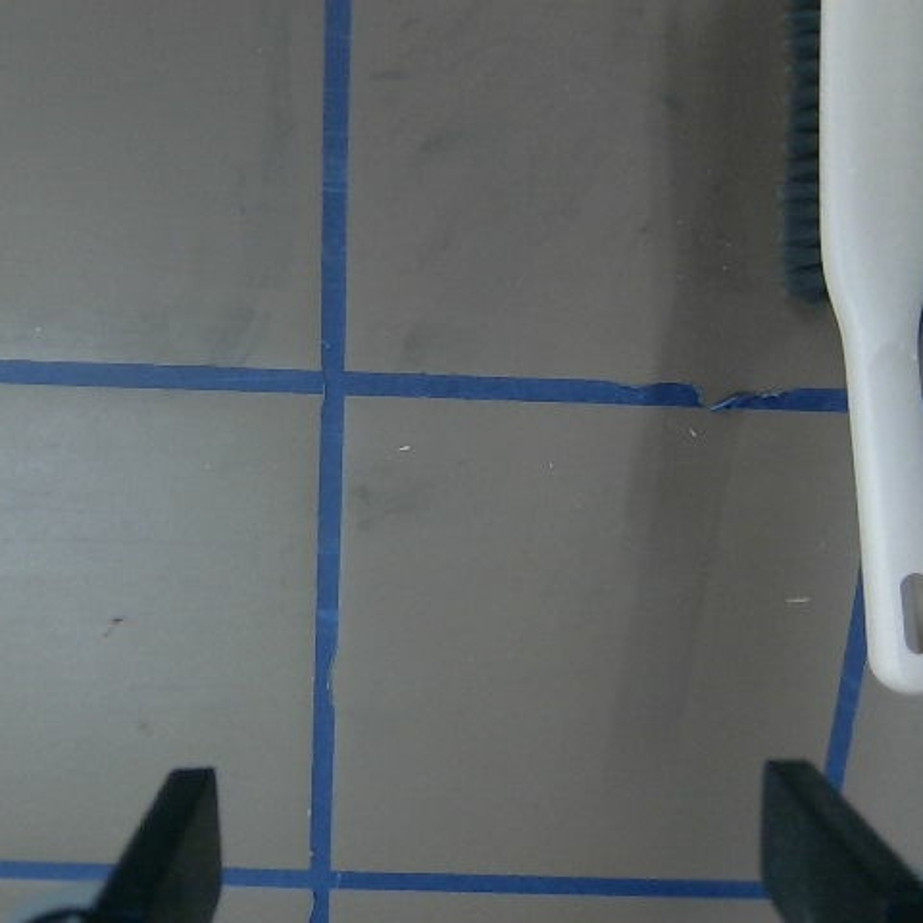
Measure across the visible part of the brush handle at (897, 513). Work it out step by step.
True size ≈ 12.0 cm
Endpoints: (884, 343), (911, 690)
Size in the image = √((911 − 884)² + (690 − 343)²) = 348 px
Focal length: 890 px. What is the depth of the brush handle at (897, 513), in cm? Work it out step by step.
Distance from the camera = focal length × true size / size in the image = 890 × 12.0 / 348 = 30.7 cm
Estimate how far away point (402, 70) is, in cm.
34.4
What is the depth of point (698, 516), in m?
0.387
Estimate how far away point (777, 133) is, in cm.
35.0
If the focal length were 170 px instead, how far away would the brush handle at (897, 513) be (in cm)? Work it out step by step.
Distance from the camera = focal length × true size / size in the image = 170 × 12.0 / 348 = 5.9 cm
